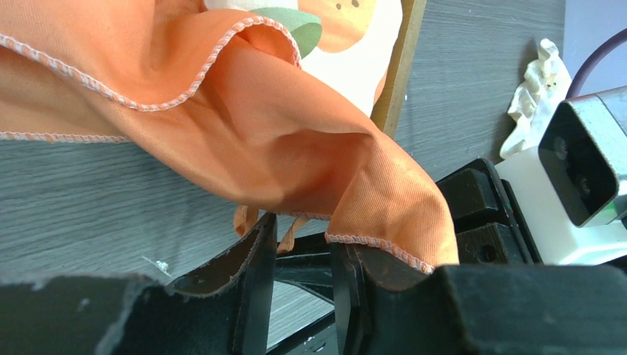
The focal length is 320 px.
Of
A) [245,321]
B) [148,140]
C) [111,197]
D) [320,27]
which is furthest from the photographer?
[111,197]

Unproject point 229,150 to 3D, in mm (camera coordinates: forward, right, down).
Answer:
(105, -28, -9)

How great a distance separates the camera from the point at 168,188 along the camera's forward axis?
0.655 feet

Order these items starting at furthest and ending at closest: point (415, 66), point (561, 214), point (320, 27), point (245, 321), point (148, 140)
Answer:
point (415, 66), point (561, 214), point (320, 27), point (148, 140), point (245, 321)

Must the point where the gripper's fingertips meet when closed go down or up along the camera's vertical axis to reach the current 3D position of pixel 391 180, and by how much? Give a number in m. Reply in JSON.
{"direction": "up", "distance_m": 0.018}

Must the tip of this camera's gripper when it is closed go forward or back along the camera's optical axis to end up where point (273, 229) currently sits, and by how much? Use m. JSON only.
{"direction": "back", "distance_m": 0.029}

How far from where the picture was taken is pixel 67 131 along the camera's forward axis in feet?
0.32

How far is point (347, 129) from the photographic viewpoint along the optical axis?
90 millimetres

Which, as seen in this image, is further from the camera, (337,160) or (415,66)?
(415,66)

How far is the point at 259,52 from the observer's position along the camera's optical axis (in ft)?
0.30

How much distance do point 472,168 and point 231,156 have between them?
11.1cm

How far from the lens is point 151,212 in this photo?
19.5 cm

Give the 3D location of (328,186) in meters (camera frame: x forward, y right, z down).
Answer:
(0.111, 0.005, 0.003)

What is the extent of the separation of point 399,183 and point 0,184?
185mm

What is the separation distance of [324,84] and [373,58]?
0.149 ft

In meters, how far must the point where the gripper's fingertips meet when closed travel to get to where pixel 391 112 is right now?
0.07

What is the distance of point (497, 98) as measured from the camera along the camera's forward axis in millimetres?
475

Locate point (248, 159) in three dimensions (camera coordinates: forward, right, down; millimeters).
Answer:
(107, -22, -6)

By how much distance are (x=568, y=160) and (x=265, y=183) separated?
0.401 ft

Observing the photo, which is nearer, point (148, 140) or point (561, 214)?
point (148, 140)

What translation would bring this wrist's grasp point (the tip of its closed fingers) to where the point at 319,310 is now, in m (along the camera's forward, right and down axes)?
(0.141, 0.009, 0.102)

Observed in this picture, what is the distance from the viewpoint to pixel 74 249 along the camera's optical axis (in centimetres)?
17.2

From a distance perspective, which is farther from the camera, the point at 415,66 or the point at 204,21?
the point at 415,66

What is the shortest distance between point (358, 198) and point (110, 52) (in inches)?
3.10

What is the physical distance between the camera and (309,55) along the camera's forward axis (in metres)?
0.12

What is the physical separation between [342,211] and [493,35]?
1.569 feet

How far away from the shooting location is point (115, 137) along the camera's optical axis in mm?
102
